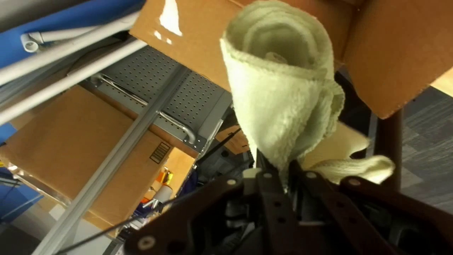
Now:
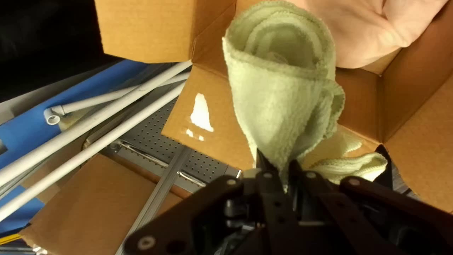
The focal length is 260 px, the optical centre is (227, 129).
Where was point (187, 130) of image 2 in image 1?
[155, 32]
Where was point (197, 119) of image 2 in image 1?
[166, 22]
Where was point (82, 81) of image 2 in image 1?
[63, 10]
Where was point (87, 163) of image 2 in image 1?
[65, 94]
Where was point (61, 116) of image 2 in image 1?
[40, 44]
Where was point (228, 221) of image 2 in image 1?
on the gripper
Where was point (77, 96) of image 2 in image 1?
[57, 25]
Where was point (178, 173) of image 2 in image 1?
[158, 112]
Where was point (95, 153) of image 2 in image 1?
[74, 84]
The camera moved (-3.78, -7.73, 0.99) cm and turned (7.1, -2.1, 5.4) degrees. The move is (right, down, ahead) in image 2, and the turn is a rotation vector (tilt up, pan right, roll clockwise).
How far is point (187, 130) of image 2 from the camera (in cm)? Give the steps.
Same point in image 1: (155, 32)
Lens distortion: small
Without the rotation = (155, 32) rotated by (-7.1, 2.1, -5.4) degrees = (161, 74)
Disparity in y = 74 - 130 = -56 px
Pixels from centre = 74 - 129 = -55 px
Depth = (focal length * move down - pixels from centre * move ahead) / disparity = (260 * (-7.73) - (-55) * 0.99) / (-56) = (-2009.8 - (-54.45)) / (-56) = -1955.35 / (-56) = 34.9 cm
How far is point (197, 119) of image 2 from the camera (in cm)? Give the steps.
Same point in image 1: (166, 22)
Lens distortion: small
Without the rotation = (166, 22) rotated by (-7.1, 2.1, -5.4) degrees = (170, 64)
Disparity in y = 64 - 119 = -55 px
Pixels from centre = 64 - 129 = -65 px
Depth = (focal length * move down - pixels from centre * move ahead) / disparity = (260 * (-7.73) - (-65) * 0.99) / (-55) = (-2009.8 - (-64.35)) / (-55) = -1945.45 / (-55) = 35.4 cm
